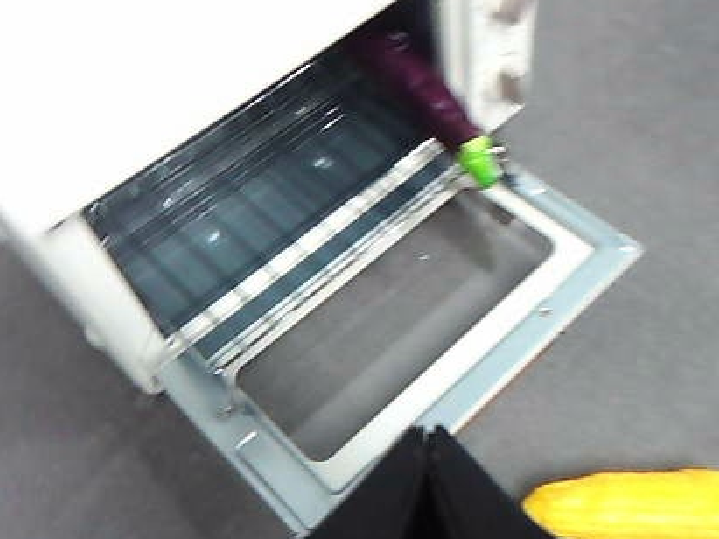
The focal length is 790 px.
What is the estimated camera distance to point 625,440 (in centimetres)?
49.1

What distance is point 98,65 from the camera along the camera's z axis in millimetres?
430

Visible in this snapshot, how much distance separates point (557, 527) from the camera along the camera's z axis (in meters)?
0.436

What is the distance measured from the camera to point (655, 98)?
2.150 ft

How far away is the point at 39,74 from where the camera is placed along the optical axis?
0.430 m

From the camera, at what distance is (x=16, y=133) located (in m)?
0.406

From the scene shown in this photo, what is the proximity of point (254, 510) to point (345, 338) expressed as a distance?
0.130 metres

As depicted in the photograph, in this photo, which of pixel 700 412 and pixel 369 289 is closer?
pixel 700 412

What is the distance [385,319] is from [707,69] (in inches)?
14.34

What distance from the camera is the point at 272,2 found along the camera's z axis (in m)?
0.446

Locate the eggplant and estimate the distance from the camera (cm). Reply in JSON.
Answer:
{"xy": [417, 83], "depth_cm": 52.3}

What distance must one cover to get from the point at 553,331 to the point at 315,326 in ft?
0.562

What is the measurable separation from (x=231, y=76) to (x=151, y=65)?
44mm

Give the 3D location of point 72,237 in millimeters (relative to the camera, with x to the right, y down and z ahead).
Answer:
(-136, -15, 393)

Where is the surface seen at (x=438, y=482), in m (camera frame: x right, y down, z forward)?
(0.011, 0.029, 0.107)

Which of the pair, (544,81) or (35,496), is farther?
(544,81)

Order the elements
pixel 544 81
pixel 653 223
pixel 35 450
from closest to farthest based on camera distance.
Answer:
pixel 35 450 < pixel 653 223 < pixel 544 81

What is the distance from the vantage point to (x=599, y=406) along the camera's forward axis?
19.92 inches
